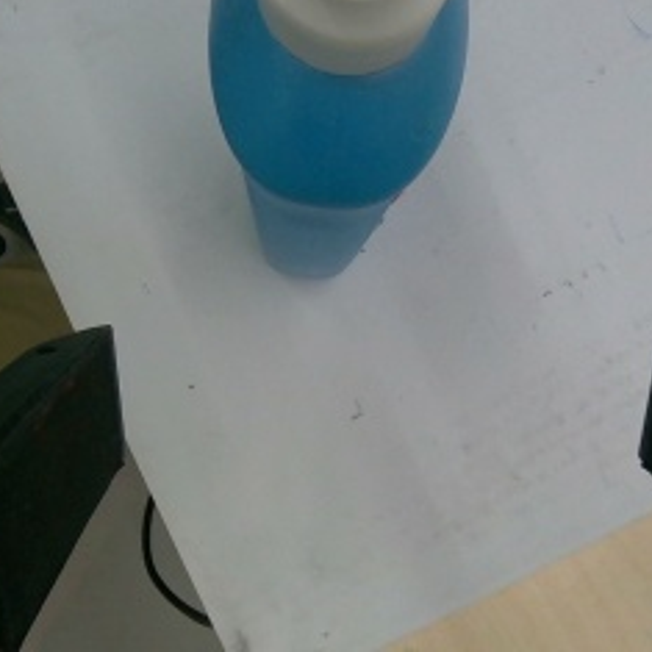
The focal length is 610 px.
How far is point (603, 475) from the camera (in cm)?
28.5
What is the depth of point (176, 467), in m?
0.275
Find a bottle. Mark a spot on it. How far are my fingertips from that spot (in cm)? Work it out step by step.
Where the fingertips would meet: at (371, 353), depth ≈ 11.2 cm
Bottle: at (334, 123), depth ≈ 11.2 cm
Forward = object depth − fingertip depth = 11.2 − 11.2 = 0.0 cm
Right of the fingertips ≈ -0.7 cm
Down from the fingertips ≈ -4.3 cm
Straight-line distance = √(forward² + right² + down²) = √(0.0² + (-0.7)² + (-4.3)²) = 4.4 cm
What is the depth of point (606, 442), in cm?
28.6
